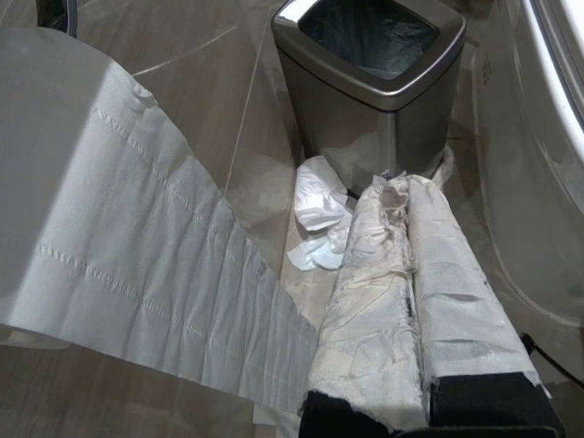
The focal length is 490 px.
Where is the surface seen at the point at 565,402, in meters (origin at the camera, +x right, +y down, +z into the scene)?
(0.376, 0.253, 0.619)

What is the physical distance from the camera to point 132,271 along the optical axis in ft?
0.678

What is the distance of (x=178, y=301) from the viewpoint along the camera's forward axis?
0.245 m

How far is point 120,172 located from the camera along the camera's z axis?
0.643ft

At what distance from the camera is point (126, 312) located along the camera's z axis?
20.4cm

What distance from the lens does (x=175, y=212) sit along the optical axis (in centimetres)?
24.0

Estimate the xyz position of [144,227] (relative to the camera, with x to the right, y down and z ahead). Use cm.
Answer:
(-6.1, 0.3, 21.6)

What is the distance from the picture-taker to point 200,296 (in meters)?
0.270

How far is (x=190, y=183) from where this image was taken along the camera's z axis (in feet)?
0.831

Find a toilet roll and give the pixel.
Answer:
[11, 174]

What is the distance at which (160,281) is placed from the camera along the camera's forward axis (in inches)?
9.03
